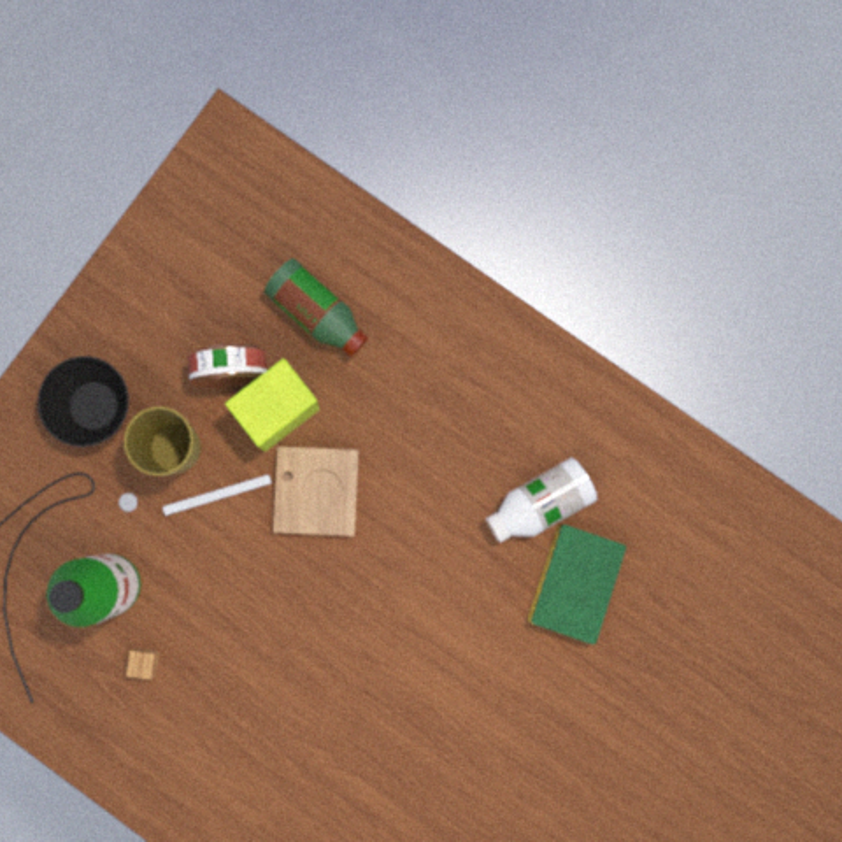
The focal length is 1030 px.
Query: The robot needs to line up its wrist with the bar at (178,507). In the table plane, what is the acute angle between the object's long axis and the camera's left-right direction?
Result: approximately 17°
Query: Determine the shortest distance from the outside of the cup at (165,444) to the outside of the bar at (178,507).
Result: approximately 3 centimeters
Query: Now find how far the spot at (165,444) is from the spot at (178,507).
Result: approximately 7 centimeters
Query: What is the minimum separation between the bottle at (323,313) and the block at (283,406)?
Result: approximately 4 centimeters
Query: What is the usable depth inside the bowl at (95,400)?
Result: approximately 4 centimeters
